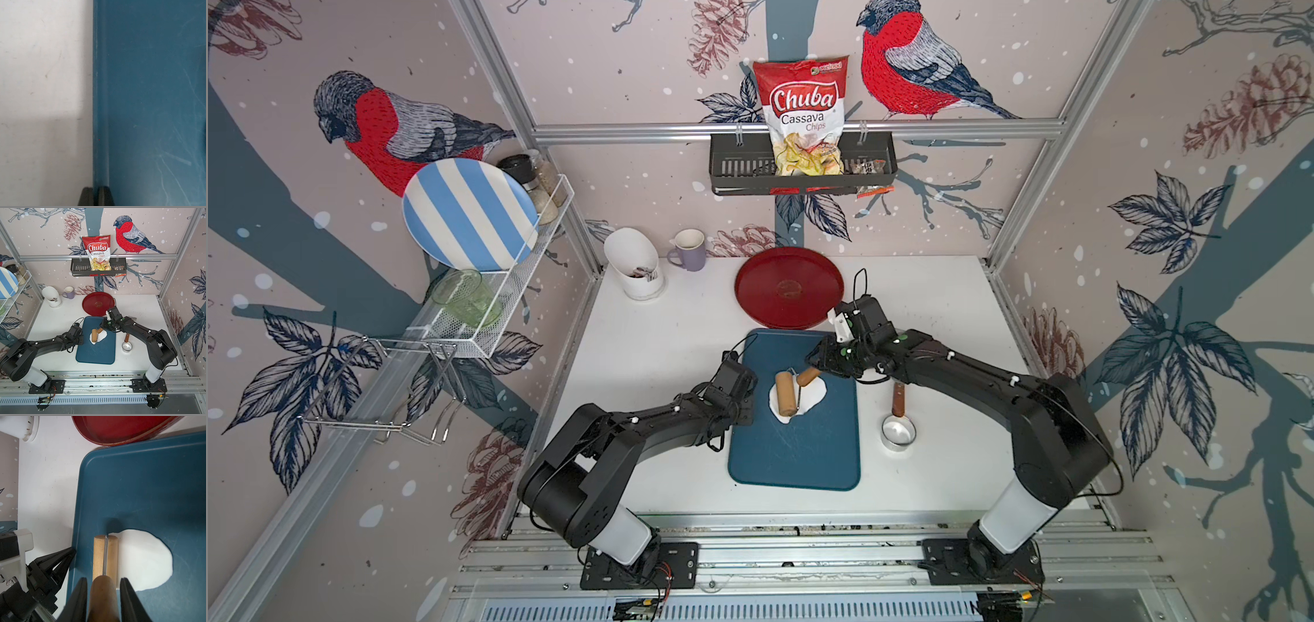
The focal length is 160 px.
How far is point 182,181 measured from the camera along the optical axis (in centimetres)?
9.9

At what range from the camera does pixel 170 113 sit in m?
0.104

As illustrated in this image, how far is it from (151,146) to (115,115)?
0.093 feet

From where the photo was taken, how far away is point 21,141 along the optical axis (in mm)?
98

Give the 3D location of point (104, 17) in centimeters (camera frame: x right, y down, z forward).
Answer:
(0.1, -5.4, 11.0)

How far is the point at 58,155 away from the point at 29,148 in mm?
18

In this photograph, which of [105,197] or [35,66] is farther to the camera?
[35,66]

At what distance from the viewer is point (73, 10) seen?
0.111 m

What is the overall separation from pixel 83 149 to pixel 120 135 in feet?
0.081

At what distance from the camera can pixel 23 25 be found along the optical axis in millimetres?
106

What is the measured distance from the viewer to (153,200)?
0.321 ft

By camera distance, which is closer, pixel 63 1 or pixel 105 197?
pixel 105 197

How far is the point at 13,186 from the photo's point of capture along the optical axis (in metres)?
0.095

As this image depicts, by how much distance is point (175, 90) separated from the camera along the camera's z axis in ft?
0.347

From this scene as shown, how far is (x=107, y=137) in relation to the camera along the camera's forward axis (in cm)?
10.1

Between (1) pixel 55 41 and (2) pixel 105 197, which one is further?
(1) pixel 55 41

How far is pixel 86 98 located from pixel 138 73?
0.037m

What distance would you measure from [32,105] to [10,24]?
0.052 metres

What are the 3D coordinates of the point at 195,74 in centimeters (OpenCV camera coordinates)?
(6.0, -1.7, 10.8)

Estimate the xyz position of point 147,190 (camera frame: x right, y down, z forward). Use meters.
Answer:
(0.026, 0.049, 0.098)

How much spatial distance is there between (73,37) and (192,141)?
3.86 inches
